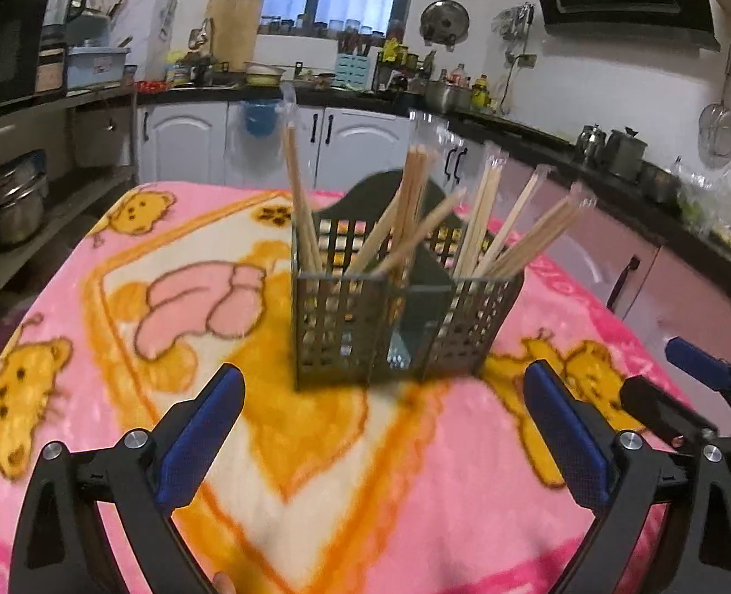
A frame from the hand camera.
Prompt: How far is the point at 467,99 from where the picture was taken?
Response: 133.7 cm

Prompt: How far is the point at 216,490 from the point at 595,147?
Response: 124.1 cm

Prompt: Who is nearer to the camera, the point at 595,147 or the point at 534,450?
Response: the point at 534,450

Prompt: Need the closer of the point at 668,314 and the point at 330,309 to the camera.
Response: the point at 330,309

Prompt: At what distance from the camera does the point at 216,490 appear?
Response: 18.1 cm

Prompt: Range to the point at 473,515?
Response: 19.0 cm

